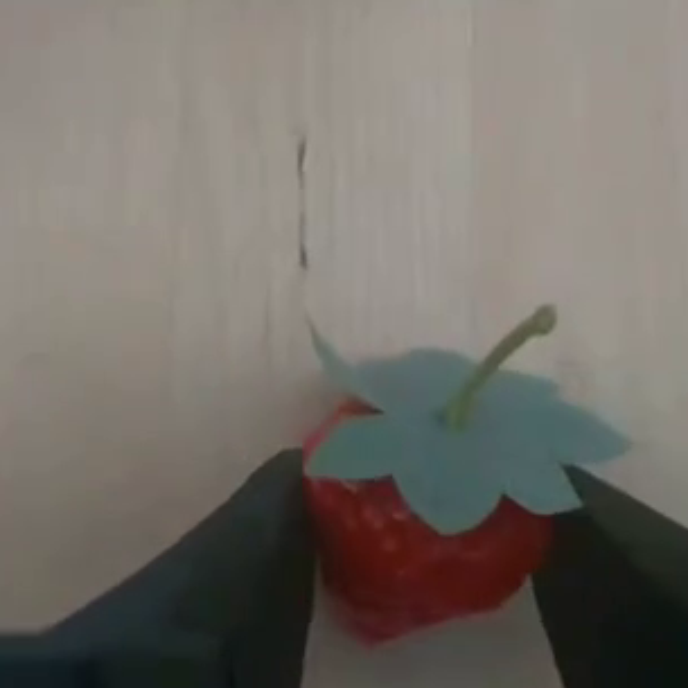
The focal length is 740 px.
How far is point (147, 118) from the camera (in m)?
0.112
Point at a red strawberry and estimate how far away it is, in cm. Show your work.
Position in the image: (411, 578)
Edges: (321, 558), (537, 564)
Size in pixels = sqrt((537 - 321)^2 + (564 - 558)^2) = 216 px
Physical size: about 2.7 cm
Distance from the camera = focal length * physical size / size in pixels = 740 * 2.7 / 216 = 9.3 cm
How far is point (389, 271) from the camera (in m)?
0.112
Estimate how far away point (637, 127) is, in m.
0.116
